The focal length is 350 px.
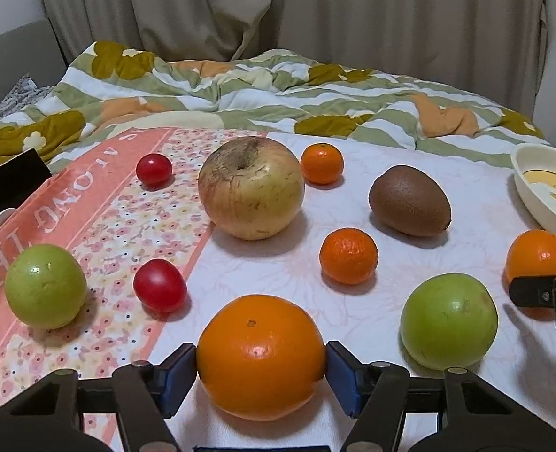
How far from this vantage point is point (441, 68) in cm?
126.0

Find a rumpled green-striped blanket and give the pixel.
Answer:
(262, 89)

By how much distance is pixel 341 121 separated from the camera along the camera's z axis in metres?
0.773

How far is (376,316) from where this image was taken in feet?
0.645

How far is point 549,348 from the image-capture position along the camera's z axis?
0.169m

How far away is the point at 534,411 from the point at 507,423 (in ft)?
0.447

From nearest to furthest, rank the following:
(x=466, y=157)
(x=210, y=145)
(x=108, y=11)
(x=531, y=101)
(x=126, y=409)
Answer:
(x=126, y=409)
(x=210, y=145)
(x=466, y=157)
(x=531, y=101)
(x=108, y=11)

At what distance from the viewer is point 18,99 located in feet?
3.331

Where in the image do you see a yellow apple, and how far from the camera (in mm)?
(251,188), 210 mm

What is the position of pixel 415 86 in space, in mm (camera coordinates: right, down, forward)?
(477, -498, 1093)

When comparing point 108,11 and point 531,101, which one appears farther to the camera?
point 108,11

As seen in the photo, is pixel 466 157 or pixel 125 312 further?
pixel 466 157

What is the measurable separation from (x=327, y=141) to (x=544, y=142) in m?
0.879

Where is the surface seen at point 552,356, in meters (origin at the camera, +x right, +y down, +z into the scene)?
(0.181, 0.076, 0.164)

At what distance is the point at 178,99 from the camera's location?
0.922m

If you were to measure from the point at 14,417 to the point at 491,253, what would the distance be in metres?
0.293

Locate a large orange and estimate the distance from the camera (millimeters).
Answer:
(258,343), 125 millimeters

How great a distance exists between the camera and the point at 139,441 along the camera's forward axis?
0.192 feet

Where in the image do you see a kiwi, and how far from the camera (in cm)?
[409, 201], 23.4 cm

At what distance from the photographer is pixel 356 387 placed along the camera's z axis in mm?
102

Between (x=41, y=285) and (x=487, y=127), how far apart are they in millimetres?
1062
